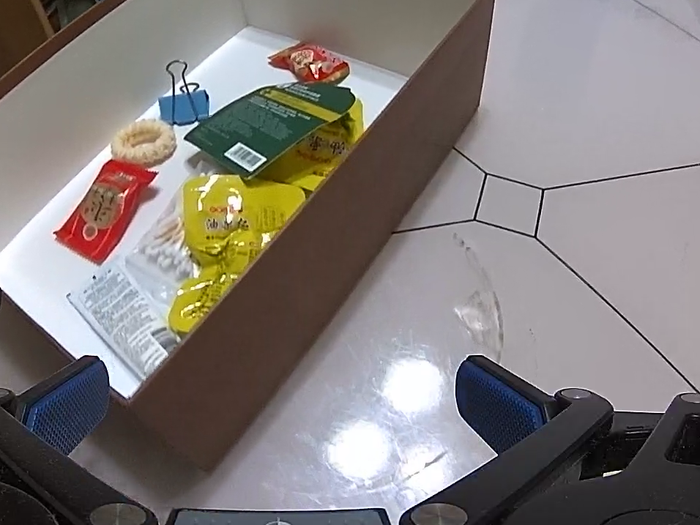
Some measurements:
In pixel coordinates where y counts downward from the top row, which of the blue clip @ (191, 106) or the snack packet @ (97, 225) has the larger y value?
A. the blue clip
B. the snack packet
B
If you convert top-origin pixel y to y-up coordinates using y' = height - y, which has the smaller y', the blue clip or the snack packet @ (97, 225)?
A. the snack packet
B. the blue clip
A
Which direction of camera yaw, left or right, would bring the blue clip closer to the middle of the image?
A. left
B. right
A
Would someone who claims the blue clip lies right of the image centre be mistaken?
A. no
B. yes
B
